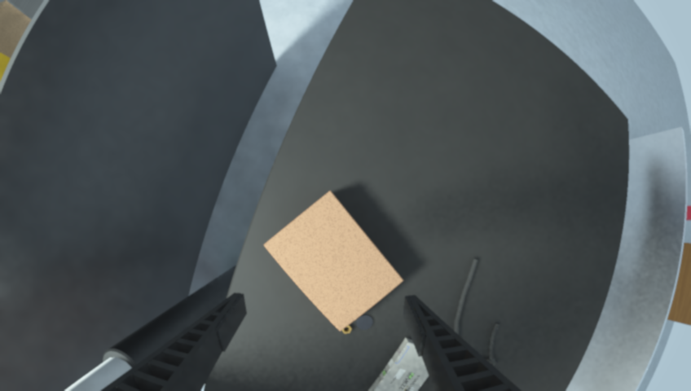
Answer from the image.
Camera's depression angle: 84 deg
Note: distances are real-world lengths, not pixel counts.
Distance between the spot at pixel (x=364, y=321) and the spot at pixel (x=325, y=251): 10.1 centimeters
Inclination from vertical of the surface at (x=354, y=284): 90 deg
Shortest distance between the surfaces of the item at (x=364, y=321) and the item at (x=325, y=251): 1.4 centimeters
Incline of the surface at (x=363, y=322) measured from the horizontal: 0 deg
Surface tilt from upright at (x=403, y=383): 90 deg
